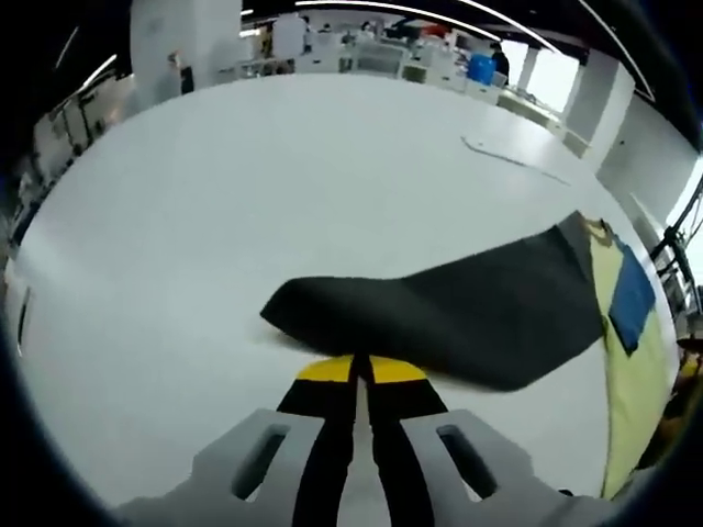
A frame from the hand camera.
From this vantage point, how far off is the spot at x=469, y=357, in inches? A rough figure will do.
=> 5in
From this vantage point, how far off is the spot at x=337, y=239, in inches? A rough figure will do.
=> 7in
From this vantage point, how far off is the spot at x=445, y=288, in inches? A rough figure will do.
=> 6in
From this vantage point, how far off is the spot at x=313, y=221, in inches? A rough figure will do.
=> 7in
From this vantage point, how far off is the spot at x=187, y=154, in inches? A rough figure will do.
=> 10in
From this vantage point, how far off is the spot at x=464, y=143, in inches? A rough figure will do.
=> 13in
